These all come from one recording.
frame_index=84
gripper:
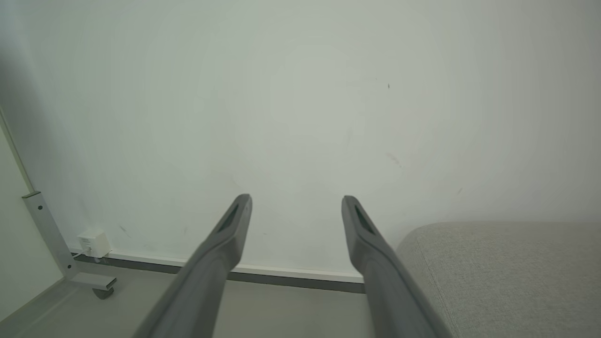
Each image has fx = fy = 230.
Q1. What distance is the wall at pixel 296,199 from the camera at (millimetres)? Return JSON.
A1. {"answer_mm": 648}

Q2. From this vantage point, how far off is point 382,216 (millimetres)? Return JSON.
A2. {"answer_mm": 620}

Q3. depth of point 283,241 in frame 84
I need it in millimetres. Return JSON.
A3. {"answer_mm": 716}

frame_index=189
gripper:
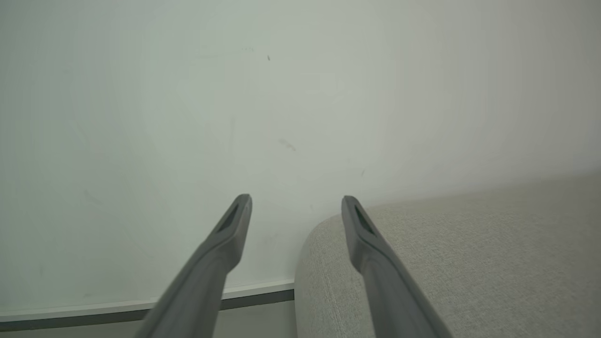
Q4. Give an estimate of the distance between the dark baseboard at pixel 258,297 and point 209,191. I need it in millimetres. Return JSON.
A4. {"answer_mm": 334}

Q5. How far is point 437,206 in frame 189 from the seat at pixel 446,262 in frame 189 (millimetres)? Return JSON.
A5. {"answer_mm": 133}

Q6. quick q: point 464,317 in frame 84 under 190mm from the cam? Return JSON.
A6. {"answer": false}

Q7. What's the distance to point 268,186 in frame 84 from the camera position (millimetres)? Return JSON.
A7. {"answer_mm": 648}

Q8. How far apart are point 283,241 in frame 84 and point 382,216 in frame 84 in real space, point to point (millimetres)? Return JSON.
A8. {"answer_mm": 301}

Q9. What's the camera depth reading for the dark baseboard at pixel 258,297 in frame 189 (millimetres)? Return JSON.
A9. {"answer_mm": 630}

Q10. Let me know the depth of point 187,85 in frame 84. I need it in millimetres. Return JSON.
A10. {"answer_mm": 582}

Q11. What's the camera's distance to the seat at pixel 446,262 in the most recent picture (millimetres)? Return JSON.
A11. {"answer_mm": 251}

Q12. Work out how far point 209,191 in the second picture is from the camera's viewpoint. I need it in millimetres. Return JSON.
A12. {"answer_mm": 494}

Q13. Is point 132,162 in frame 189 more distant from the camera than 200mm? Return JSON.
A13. {"answer": true}

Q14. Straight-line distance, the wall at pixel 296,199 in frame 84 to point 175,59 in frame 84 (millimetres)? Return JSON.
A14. {"answer_mm": 469}

